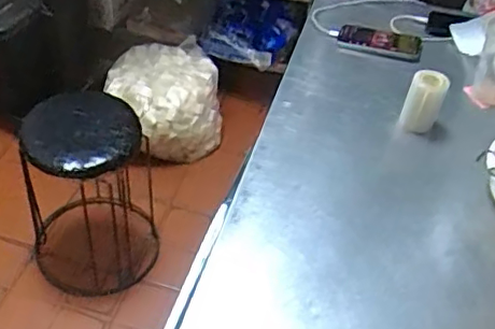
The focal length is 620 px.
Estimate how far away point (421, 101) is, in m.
0.911
